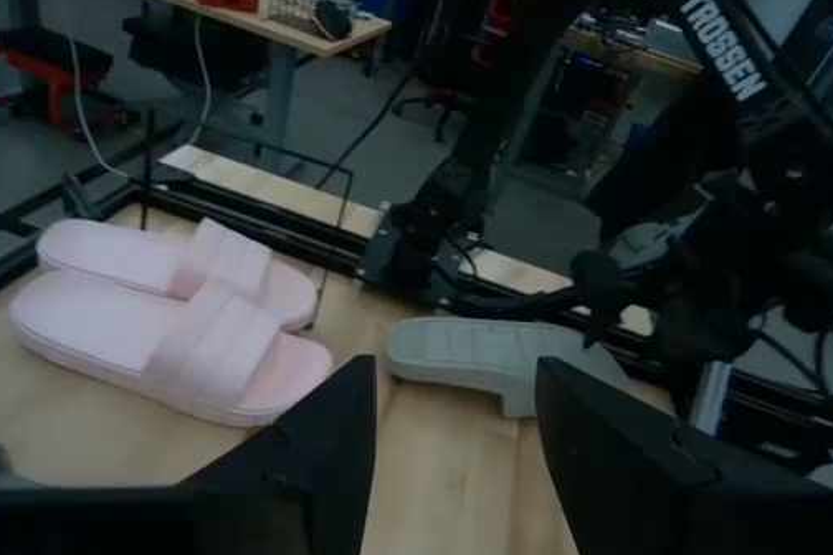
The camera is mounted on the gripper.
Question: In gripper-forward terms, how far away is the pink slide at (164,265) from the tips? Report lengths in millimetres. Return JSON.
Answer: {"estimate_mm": 370}

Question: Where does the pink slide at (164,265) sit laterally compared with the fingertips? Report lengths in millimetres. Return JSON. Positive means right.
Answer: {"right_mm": -235}

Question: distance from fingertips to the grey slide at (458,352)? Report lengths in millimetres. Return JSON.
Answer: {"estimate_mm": 446}

